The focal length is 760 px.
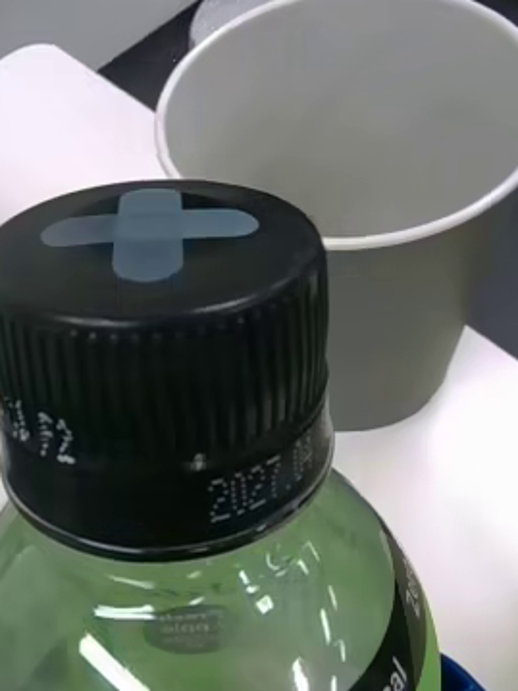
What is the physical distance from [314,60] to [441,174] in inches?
4.58

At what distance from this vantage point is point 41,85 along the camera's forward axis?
83.7 cm

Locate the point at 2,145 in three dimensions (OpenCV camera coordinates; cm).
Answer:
(-26.7, -20.8, 78.7)

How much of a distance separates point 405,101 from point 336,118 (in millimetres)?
48

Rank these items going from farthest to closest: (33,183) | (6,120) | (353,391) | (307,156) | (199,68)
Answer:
(6,120), (33,183), (307,156), (353,391), (199,68)

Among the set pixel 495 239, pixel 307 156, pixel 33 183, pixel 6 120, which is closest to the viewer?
pixel 495 239

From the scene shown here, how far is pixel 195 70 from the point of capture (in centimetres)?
45.6

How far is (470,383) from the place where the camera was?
22.50 inches

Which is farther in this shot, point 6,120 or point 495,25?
point 6,120

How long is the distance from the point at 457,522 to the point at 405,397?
91mm

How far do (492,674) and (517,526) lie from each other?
99 millimetres

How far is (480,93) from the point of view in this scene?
474mm

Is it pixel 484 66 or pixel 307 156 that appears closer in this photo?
pixel 484 66

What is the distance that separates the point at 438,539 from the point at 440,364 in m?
0.117

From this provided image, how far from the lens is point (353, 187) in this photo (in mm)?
587

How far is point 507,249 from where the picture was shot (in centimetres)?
157.7

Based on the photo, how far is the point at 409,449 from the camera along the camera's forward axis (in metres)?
0.546

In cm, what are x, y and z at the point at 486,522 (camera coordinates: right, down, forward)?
(15.1, 11.8, 50.9)

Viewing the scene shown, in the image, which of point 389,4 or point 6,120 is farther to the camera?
point 6,120

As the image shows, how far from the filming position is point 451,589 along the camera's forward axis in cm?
48.5

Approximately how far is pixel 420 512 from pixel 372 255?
225 millimetres

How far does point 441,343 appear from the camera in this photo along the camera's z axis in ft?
1.596

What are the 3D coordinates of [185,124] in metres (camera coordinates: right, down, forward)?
(-0.044, -0.130, 0.457)
